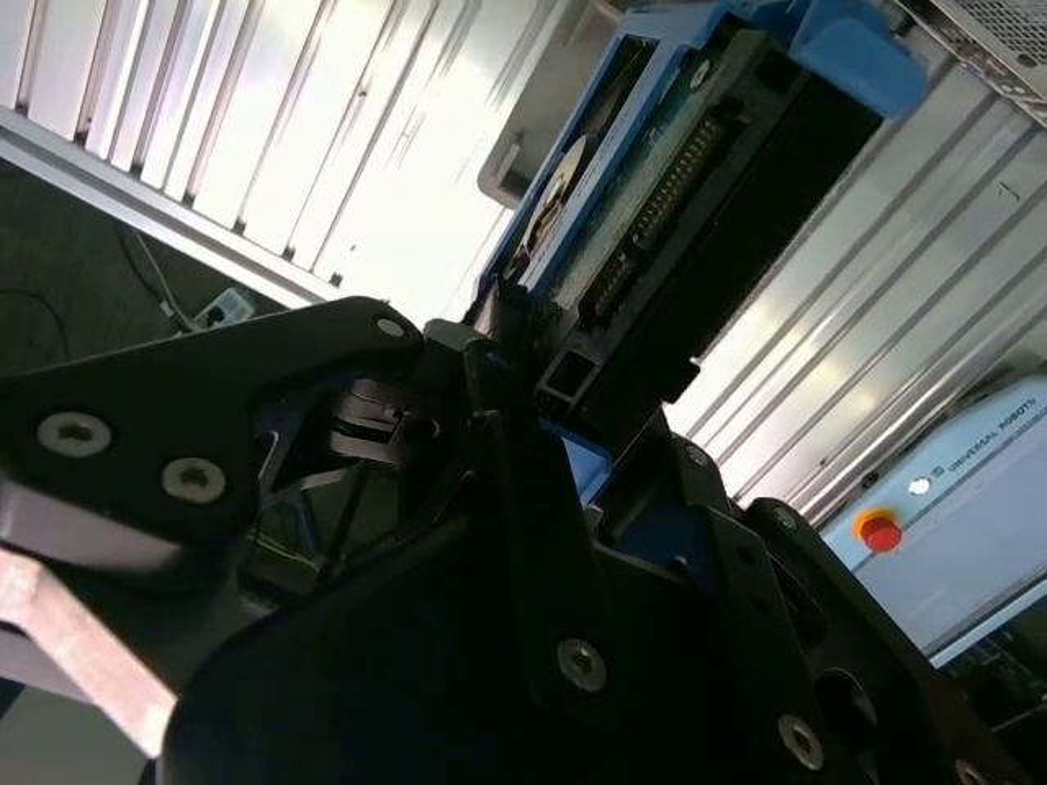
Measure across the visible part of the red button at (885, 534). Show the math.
Physical span ≈ 3.2 cm
Opposite edges: (861, 534), (902, 534)
Apparent span = 902 - 861 = 41 px
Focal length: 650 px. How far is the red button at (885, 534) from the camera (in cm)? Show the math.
Depth = focal length · physical span / apparent span = 650 · 3.2 / 41 = 50.7 cm
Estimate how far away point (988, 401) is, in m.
0.50
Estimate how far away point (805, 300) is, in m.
0.50
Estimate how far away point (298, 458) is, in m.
0.10
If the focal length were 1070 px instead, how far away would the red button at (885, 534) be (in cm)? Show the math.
Depth = focal length · physical span / apparent span = 1070 · 3.2 / 41 = 83.5 cm
